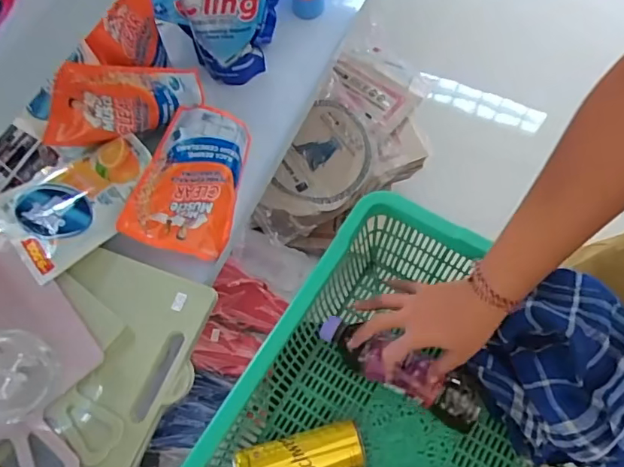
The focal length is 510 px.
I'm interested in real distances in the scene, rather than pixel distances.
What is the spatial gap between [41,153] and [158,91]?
0.195m

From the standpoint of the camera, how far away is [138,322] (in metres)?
0.579

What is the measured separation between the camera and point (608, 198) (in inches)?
14.44

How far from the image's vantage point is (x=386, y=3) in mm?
1499

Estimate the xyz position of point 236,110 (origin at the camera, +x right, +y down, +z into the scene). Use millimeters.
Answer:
(-128, -209, 860)

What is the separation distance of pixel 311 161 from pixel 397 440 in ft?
1.843

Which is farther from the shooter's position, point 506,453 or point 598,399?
point 506,453

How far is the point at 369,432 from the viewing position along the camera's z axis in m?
0.568

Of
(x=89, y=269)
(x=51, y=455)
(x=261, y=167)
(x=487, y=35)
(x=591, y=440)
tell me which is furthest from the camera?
(x=487, y=35)

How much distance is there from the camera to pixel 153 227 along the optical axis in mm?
624

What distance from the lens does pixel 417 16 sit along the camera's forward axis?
1.558m

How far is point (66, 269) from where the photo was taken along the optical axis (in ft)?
1.977

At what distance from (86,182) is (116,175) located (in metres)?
0.036

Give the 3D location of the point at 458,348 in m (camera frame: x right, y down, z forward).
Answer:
(0.141, 0.111, 0.486)

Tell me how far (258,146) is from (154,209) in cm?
30.7

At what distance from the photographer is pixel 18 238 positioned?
0.615 meters

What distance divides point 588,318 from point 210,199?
44.0cm

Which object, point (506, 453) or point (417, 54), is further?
point (417, 54)

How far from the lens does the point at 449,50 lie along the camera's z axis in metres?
1.657

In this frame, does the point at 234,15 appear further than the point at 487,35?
No

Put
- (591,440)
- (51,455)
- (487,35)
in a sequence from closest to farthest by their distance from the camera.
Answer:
(591,440) → (51,455) → (487,35)

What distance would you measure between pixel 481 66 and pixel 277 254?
1.085m

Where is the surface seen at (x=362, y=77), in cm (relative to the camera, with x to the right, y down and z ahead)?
(10.9, -33.5, 108.8)
